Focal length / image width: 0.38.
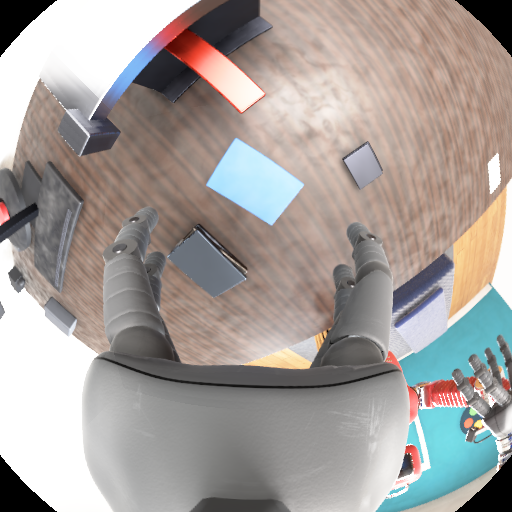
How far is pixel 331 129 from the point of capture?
0.240 m

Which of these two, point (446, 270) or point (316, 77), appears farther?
point (446, 270)

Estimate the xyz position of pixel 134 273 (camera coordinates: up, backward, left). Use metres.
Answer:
(-0.006, -0.060, 0.043)

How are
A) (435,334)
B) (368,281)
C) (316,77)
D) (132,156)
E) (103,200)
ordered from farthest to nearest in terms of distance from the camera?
1. (435,334)
2. (103,200)
3. (132,156)
4. (316,77)
5. (368,281)

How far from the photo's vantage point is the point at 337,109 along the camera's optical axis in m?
0.221

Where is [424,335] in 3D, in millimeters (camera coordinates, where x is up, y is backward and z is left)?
(-859, -1429, -1820)

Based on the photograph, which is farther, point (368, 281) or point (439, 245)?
point (439, 245)

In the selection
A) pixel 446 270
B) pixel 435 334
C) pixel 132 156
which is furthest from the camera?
pixel 435 334

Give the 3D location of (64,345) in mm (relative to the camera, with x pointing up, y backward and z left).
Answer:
(-846, -1064, 1811)

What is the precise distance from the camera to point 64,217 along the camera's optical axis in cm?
29.2

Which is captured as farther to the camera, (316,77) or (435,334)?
(435,334)

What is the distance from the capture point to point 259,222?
1.087ft

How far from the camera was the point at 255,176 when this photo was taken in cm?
28.5

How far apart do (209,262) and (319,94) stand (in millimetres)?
335

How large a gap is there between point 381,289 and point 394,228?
0.366 metres

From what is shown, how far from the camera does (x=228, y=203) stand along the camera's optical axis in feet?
1.025

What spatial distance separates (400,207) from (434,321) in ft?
6.387

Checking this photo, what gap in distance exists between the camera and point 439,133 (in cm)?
20.7

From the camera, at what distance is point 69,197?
0.879 feet

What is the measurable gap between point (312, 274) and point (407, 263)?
255 mm

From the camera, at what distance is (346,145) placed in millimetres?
253

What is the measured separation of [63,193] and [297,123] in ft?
1.588

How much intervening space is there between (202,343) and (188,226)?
1.287ft
